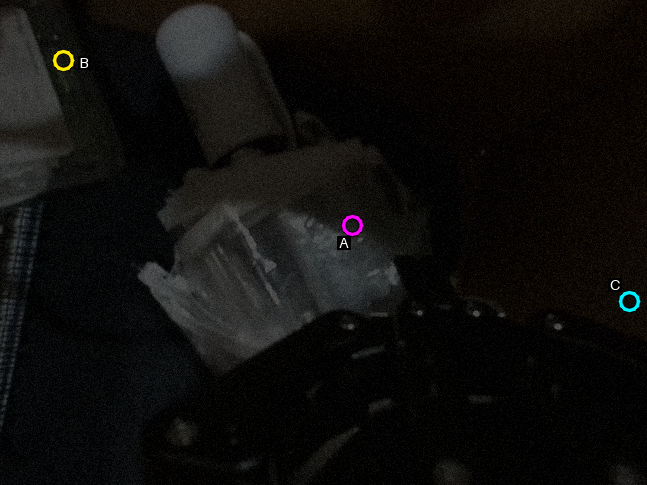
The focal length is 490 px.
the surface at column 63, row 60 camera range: 190 mm
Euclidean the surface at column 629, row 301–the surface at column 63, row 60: 231 mm
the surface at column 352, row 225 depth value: 197 mm
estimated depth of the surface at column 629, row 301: 180 mm
